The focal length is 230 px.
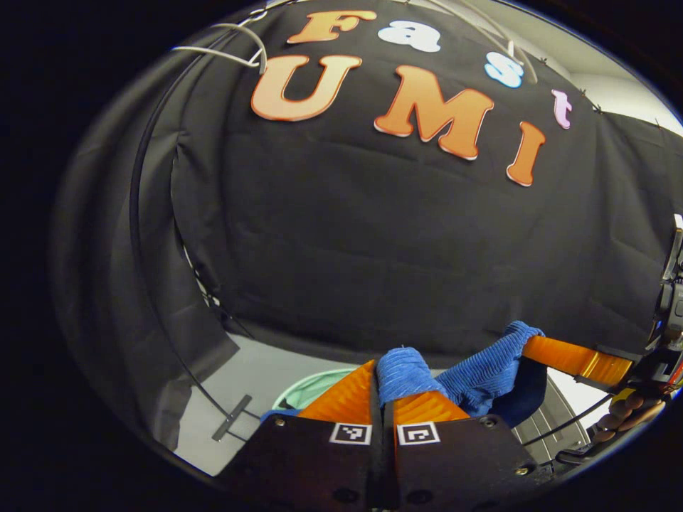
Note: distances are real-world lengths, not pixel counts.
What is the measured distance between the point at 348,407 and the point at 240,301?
0.927 m

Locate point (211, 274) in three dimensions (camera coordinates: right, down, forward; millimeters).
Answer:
(-533, 82, 814)

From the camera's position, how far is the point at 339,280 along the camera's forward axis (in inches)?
31.54

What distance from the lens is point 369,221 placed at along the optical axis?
69.1 centimetres

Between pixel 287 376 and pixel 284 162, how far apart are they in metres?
0.902

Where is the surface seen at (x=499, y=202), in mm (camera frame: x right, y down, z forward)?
(526, -215, 619)

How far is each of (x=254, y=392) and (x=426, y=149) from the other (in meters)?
1.141

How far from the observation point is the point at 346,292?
82.3cm

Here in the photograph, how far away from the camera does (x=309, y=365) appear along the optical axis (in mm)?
902

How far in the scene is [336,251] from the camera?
2.455ft

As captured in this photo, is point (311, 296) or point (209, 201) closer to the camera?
point (209, 201)

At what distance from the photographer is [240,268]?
2.642 ft

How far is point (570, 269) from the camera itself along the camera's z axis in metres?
0.682

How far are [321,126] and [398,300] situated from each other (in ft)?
2.379

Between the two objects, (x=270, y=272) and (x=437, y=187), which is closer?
(x=437, y=187)

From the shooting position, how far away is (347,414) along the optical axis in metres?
0.079
